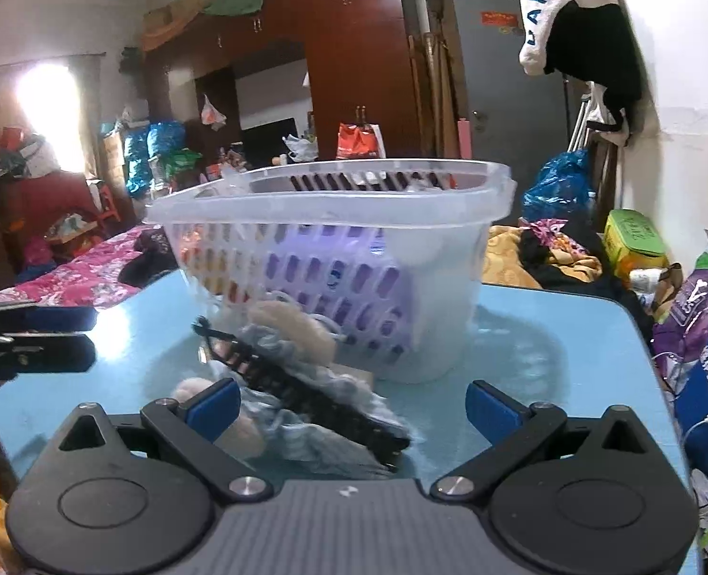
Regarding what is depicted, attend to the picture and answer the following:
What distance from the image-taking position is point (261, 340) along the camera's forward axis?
0.582ft

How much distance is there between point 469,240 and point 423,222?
40 mm

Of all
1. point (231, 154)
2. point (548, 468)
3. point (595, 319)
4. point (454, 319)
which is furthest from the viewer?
point (231, 154)

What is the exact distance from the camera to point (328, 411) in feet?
0.475

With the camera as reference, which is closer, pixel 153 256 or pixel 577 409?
pixel 577 409

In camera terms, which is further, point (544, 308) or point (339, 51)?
point (339, 51)

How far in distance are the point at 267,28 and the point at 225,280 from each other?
284.0 centimetres

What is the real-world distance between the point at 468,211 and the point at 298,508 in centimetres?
14.9

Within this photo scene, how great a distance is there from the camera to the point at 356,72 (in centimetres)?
214.7

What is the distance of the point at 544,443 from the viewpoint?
0.067 meters

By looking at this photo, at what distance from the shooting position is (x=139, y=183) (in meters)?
2.728

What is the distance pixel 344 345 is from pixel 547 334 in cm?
16.9

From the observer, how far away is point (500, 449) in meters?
0.066

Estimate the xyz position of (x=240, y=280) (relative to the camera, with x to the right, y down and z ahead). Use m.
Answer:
(-0.084, -0.005, 0.256)

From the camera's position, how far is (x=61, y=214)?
2126 mm

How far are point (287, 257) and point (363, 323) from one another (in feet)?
0.205

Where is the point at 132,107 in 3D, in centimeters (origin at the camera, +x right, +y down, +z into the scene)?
(-221.6, -183.0, 272.4)

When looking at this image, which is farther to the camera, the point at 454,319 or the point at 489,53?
the point at 489,53

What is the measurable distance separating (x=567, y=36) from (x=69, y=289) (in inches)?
79.05

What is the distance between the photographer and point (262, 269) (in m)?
0.238

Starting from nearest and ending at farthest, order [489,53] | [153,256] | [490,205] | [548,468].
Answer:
[548,468], [490,205], [153,256], [489,53]

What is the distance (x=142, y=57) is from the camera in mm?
2619

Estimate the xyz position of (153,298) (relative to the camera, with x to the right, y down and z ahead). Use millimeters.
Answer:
(-266, 12, 418)
